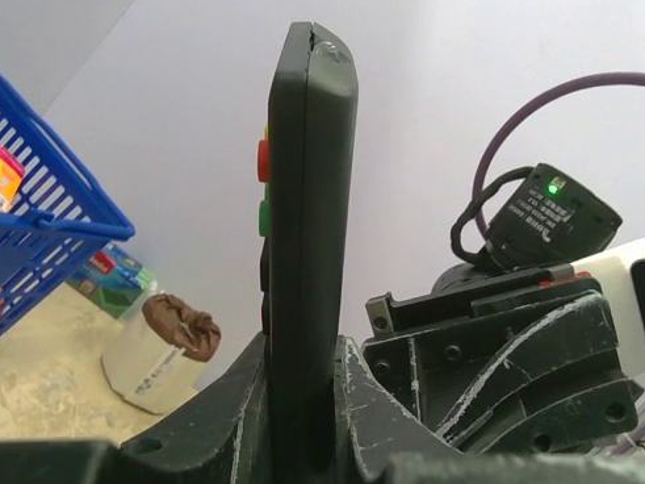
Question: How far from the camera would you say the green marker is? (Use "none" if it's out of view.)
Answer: none

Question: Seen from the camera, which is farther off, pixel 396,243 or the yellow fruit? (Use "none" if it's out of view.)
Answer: none

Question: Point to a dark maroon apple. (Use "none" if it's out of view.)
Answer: none

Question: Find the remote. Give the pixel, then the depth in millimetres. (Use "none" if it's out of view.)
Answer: 309,179, 83 millimetres

